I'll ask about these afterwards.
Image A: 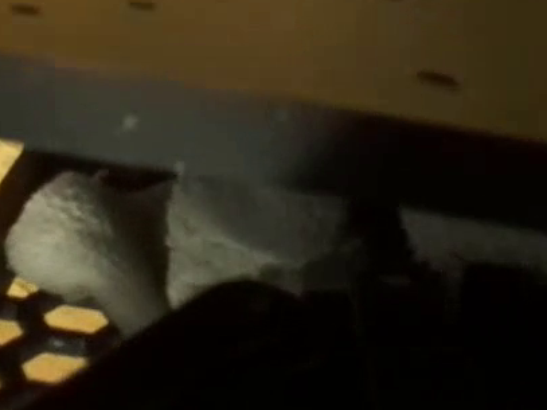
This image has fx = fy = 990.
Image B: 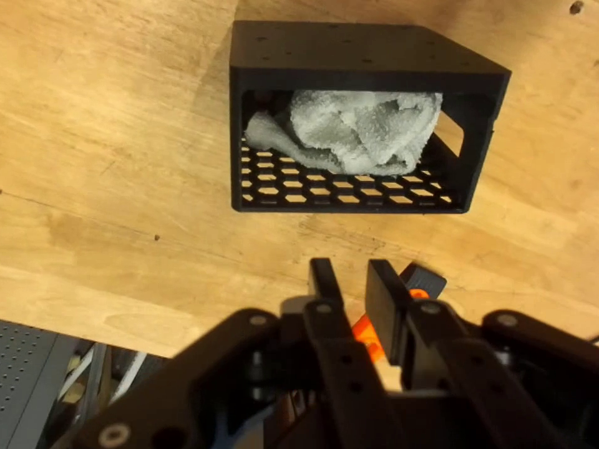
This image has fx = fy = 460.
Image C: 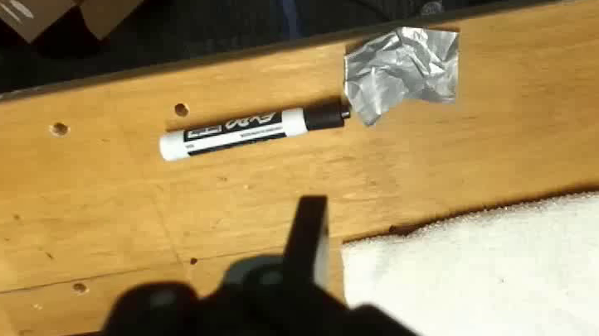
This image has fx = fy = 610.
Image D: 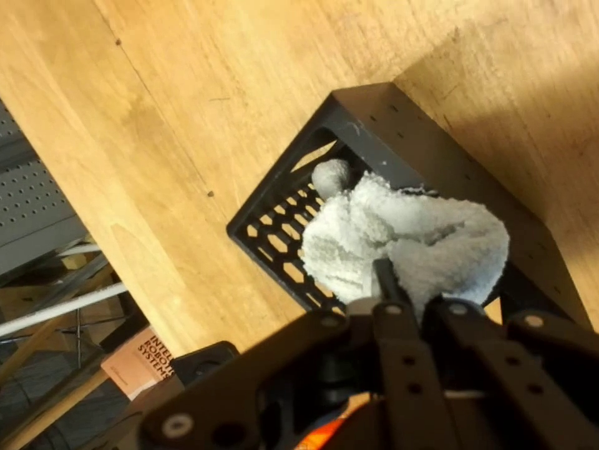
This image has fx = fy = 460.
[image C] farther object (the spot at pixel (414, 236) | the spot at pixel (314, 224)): The spot at pixel (414, 236).
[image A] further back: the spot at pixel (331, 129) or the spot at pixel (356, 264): The spot at pixel (356, 264).
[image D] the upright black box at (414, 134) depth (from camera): 225 mm.
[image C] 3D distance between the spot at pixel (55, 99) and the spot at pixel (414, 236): 252 mm.
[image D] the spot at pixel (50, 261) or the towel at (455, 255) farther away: The spot at pixel (50, 261).
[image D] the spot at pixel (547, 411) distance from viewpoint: 79 mm.
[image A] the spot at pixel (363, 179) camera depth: 109 mm.
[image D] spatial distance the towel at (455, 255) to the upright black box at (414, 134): 99 mm.
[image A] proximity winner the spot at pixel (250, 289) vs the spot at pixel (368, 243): The spot at pixel (250, 289).
